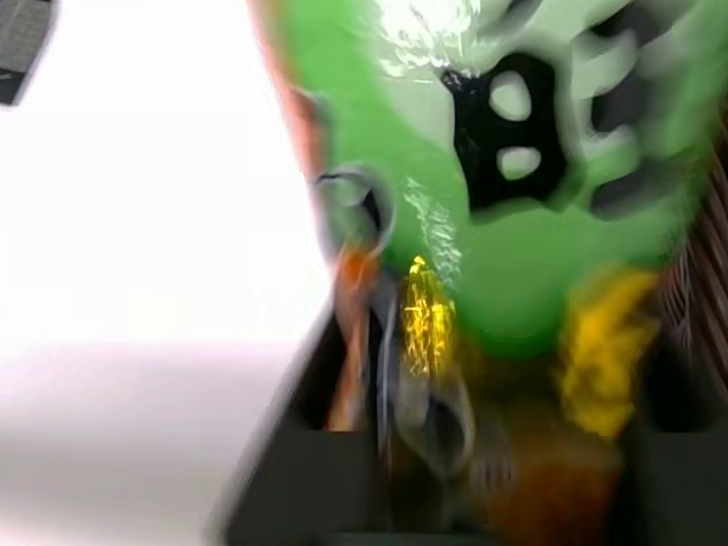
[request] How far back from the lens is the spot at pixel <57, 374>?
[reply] 22.7 centimeters
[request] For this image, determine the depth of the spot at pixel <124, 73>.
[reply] 27.5 centimeters
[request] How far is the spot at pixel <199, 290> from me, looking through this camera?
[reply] 24.3 centimeters
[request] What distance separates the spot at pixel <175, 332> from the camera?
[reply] 23.6 centimeters
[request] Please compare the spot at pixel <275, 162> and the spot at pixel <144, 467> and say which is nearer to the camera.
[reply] the spot at pixel <144, 467>
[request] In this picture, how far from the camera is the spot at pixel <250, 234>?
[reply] 25.4 centimeters
